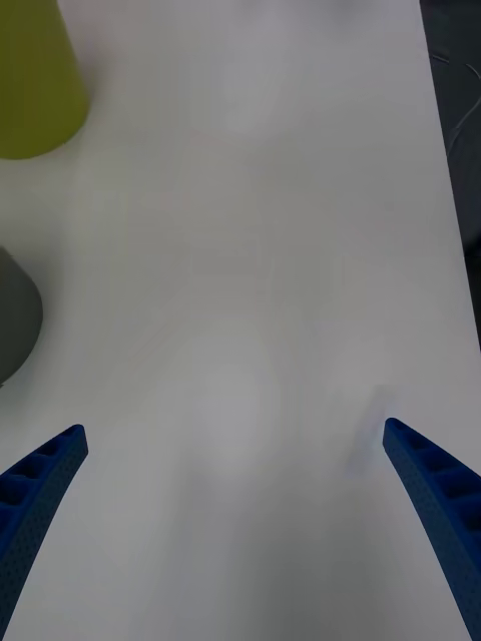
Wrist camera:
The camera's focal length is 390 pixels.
- Give an estimate of the distance between the surface at (446, 368) and the gray bin near (15, 310). Answer in inches.
- 15.7 inches
- Give an estimate of the distance between the green bin near (36, 80) and the surface at (163, 171). Answer in inches.
- 6.0 inches
- Give an estimate of the distance between the surface at (95, 593) and the surface at (272, 488). Answer in inches.
- 6.5 inches
- Give an estimate of the distance between the surface at (200, 224) and the surface at (398, 609). Answer in inches.
- 15.4 inches
- Can you tell how far the green bin near (36, 80) is from the camera? Answer in inches.
- 15.8 inches
- Compute the depth of the gray bin near (15, 310) in camera coordinates. Answer in inches.
- 13.8 inches
